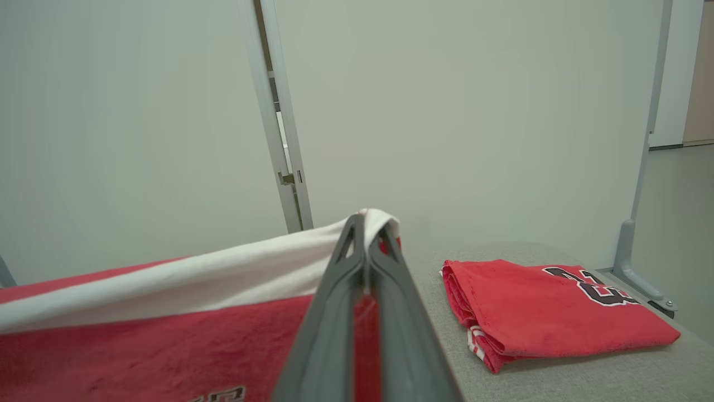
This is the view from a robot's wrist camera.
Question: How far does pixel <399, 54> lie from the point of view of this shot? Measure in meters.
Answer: I'd estimate 0.675 m.

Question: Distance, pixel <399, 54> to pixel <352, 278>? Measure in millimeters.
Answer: Looks like 717 mm.

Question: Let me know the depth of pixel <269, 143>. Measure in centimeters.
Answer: That's 73.3 cm.

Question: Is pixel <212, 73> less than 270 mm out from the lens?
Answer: no

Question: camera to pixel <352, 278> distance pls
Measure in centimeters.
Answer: 7.5 cm or so.

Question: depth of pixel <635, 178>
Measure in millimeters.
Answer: Looks like 769 mm.

